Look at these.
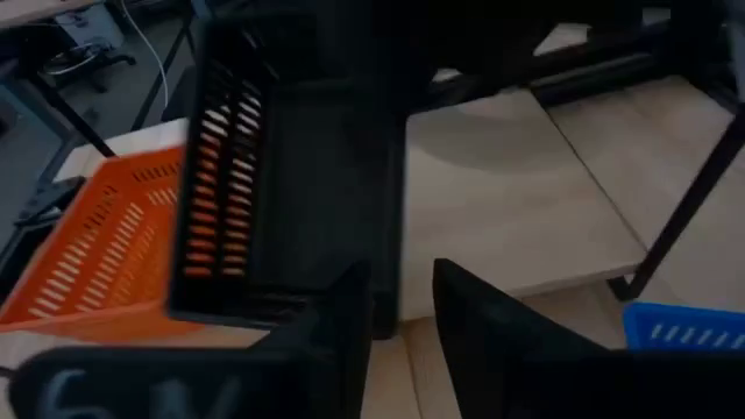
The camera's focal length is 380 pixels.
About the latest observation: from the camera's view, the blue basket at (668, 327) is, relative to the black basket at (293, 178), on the right.
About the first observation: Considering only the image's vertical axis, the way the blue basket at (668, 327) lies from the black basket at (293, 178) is down.
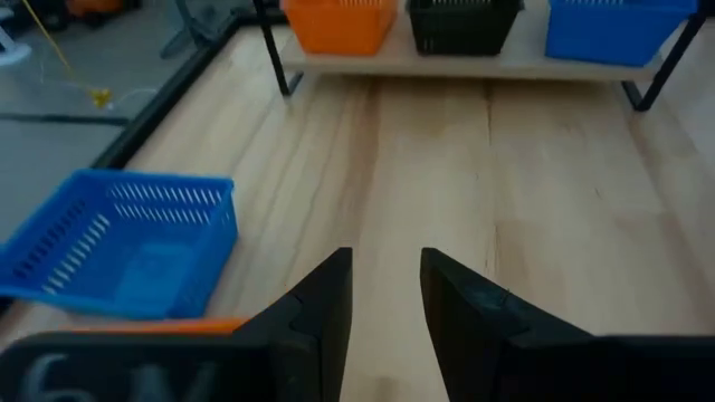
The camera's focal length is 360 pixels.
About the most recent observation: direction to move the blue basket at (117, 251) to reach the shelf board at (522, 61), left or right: right
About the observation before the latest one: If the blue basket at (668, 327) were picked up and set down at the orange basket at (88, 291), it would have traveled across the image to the left.
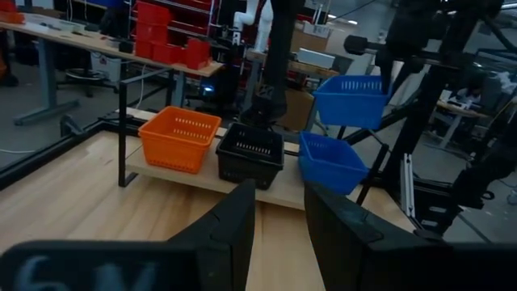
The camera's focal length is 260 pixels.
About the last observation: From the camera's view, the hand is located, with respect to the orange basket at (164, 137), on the right.
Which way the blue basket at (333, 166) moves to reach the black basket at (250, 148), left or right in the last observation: left.
